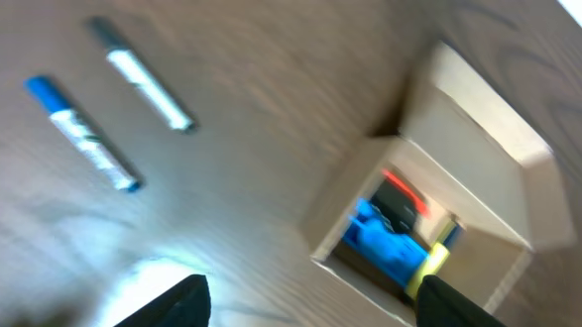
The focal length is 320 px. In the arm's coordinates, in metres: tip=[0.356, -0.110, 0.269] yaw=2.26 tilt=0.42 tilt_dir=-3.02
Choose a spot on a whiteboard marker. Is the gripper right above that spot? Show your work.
Whiteboard marker: pixel (64, 117)
Spot straight below the gripper: (252, 182)
Gap right in the picture: about -0.184 m
Gap up in the picture: about 0.070 m
Picture right, in the arm's axes = (cos(yaw), sin(yaw)) = (cos(2.26), sin(2.26)) = (-0.636, 0.772)
Picture up, in the arm's axes = (-sin(yaw), cos(yaw)) = (-0.772, -0.636)
Move = gap right * picture right + gap up * picture up = -0.184 * (-0.636, 0.772) + 0.070 * (-0.772, -0.636) = (0.063, -0.187) m
Goal = tip + move = (0.356, -0.110) + (0.063, -0.187) = (0.419, -0.297) m
Distance to move = sqrt(0.063^2 + (-0.187)^2) = 0.197 m
Lined up (within 0.02 m)? 0.197 >= 0.02, so no
